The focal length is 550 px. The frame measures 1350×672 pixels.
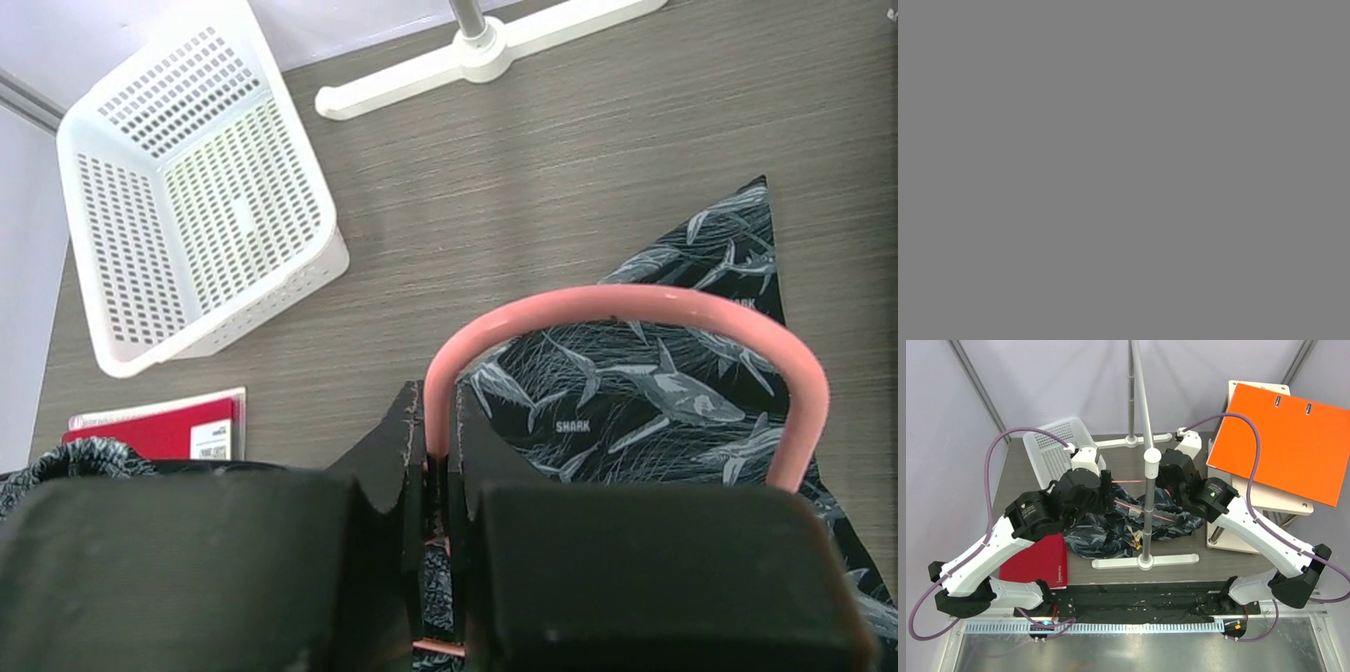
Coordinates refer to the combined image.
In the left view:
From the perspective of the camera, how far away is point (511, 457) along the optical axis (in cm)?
9.4

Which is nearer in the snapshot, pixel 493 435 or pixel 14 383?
pixel 493 435

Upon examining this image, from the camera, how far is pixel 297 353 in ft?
1.793

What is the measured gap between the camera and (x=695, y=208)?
17.81 inches

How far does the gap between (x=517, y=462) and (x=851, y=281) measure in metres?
0.424

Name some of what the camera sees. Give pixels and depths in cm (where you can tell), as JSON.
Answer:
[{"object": "hanger", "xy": [618, 301]}, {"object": "worktop", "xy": [590, 168], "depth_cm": 49.2}]

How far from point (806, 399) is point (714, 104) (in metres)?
0.455

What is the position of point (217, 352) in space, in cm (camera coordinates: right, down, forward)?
(-24.7, 1.8, 58.0)

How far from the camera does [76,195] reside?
1.848ft

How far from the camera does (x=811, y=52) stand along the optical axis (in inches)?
17.80

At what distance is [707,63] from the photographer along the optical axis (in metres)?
0.480

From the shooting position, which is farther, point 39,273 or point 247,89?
point 39,273

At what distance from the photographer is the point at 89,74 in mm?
674

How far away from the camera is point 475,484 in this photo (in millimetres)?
82

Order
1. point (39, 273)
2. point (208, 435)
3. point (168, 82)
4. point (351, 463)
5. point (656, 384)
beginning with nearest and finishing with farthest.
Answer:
1. point (351, 463)
2. point (656, 384)
3. point (208, 435)
4. point (168, 82)
5. point (39, 273)

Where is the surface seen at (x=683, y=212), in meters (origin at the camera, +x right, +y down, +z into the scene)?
(0.194, -0.101, 0.454)

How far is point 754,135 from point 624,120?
4.25 inches

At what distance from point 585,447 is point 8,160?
0.776m
